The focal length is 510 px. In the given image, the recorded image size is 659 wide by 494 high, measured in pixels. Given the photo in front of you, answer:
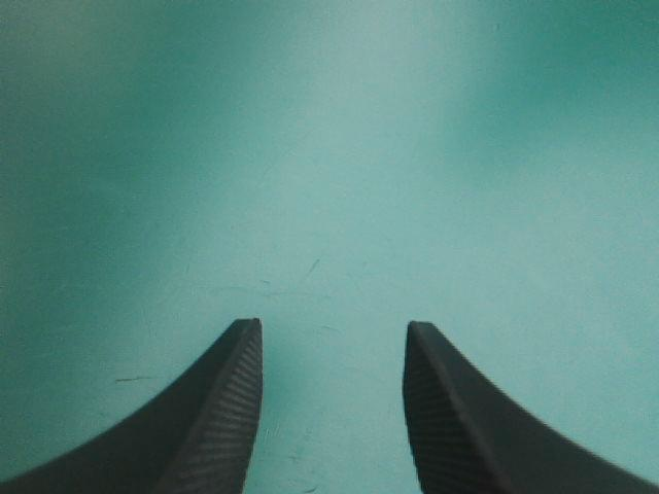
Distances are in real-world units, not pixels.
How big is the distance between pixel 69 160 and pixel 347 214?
0.659 feet

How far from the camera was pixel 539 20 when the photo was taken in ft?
1.519

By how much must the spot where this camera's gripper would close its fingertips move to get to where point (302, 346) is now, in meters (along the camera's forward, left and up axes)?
(0.234, 0.020, -0.054)

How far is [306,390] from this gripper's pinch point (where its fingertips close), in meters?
0.244

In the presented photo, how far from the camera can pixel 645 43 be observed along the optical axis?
18.84 inches

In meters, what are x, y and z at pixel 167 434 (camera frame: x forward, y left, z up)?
(0.072, 0.023, -0.030)

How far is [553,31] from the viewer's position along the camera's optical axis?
0.462 m

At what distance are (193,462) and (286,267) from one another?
0.984 feet

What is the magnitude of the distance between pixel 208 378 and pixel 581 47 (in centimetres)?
48.6

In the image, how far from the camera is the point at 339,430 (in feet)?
1.144

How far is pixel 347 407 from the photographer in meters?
0.353

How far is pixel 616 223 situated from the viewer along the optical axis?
1.394ft

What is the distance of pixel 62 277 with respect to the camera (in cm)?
33.9

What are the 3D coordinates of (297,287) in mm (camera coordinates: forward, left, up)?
(365, 23, -46)

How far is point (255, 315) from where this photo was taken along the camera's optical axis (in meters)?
0.353

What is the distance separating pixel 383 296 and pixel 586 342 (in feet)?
0.534

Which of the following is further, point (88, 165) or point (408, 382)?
point (88, 165)

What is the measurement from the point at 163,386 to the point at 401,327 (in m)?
0.168

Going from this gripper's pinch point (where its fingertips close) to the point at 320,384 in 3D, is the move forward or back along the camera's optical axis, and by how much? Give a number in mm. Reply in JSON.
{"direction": "forward", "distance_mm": 231}

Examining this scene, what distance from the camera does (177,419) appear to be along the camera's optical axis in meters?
0.077

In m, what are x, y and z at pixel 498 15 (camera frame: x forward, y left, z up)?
(0.456, -0.151, 0.184)

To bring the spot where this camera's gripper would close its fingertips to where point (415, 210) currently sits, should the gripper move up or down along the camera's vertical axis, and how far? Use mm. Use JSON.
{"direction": "up", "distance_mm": 42}

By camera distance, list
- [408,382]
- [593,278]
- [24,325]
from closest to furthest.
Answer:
[408,382] → [24,325] → [593,278]

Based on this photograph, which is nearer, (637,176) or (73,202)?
(73,202)

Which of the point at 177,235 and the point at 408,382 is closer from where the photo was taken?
the point at 408,382

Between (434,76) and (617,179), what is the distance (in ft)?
0.586

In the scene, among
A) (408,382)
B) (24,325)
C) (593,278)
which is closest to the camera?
(408,382)
